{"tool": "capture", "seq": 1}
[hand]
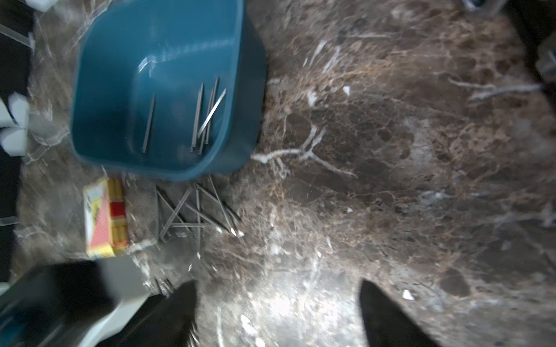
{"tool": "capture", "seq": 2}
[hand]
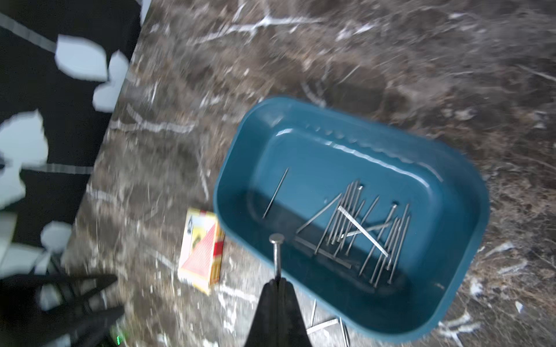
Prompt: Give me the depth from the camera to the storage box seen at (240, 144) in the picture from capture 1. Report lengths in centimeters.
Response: Roughly 17 centimeters from the viewpoint.

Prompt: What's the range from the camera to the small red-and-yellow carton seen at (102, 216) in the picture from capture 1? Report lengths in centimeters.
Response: About 28 centimeters from the camera.

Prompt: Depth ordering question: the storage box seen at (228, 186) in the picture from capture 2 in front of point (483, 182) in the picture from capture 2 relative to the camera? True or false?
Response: False.

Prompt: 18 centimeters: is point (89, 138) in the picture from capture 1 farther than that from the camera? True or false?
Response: True.

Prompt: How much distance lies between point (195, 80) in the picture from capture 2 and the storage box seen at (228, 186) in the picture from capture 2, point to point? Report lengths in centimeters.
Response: I get 24 centimeters.

